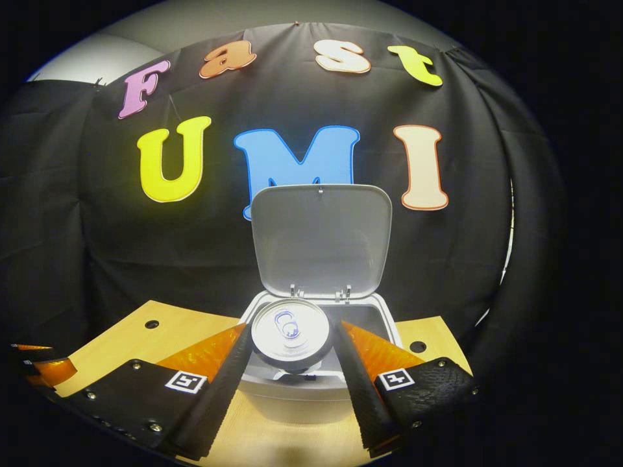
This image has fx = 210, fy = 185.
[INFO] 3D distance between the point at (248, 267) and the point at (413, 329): 57.2 centimeters
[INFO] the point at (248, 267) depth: 60.3 centimeters
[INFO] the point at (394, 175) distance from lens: 55.8 centimeters
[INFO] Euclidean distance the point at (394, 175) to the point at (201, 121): 61.3 centimeters
